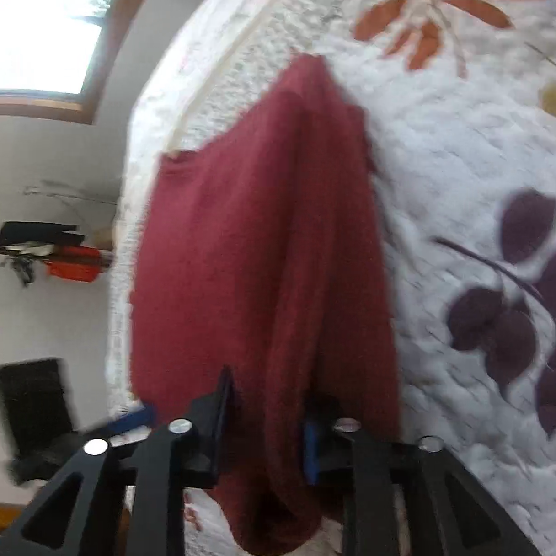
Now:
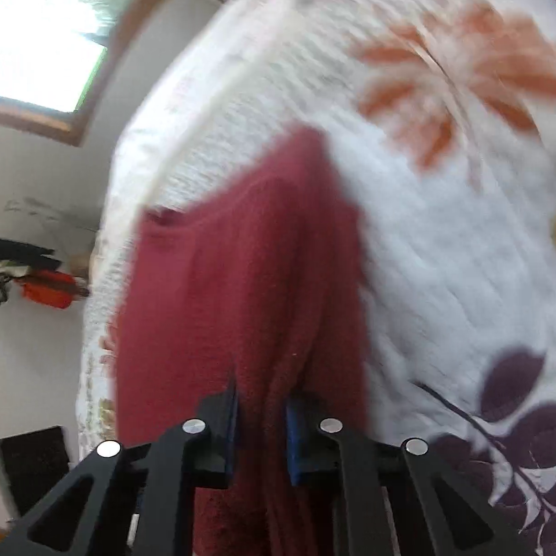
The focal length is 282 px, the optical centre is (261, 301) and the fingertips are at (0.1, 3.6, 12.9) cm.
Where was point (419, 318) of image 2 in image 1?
[425, 178]
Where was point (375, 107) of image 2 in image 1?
[371, 32]
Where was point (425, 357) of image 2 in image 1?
[436, 210]
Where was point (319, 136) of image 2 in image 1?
[322, 61]
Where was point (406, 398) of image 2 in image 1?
[422, 260]
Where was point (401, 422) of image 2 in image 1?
[420, 287]
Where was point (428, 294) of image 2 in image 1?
[432, 158]
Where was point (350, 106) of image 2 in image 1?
[348, 35]
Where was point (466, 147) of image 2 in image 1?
[453, 48]
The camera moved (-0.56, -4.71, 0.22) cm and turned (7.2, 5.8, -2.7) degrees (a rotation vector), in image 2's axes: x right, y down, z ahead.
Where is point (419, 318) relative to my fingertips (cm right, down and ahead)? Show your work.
Same point in image 1: (425, 178)
Lens distortion: too large to triangulate
Depth by eye ≈ 12.7 cm
Right of the camera ≈ 8.0 cm
Down from the camera ≈ 0.8 cm
Offset = (right, down, depth) − fingertips = (8.0, 0.8, 12.7) − (0.1, 3.6, 12.9) = (7.9, -2.8, -0.2) cm
Between the fingers? no
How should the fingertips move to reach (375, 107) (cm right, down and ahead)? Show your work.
Same point in image 1: (371, 32)
Lens distortion: too large to triangulate
Depth by eye ≈ 16.8 cm
Right of the camera ≈ 8.9 cm
Down from the camera ≈ -15.1 cm
Offset = (right, down, depth) − fingertips = (8.9, -15.1, 16.8) − (0.1, 3.6, 12.9) = (8.8, -18.7, 3.9) cm
Between the fingers? no
